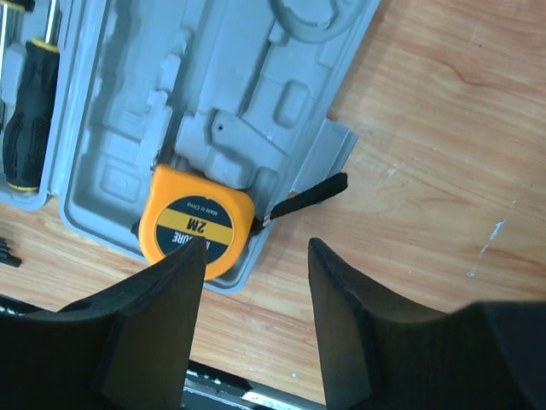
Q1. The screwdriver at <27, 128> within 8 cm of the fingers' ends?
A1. nope

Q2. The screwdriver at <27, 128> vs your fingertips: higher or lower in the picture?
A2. higher

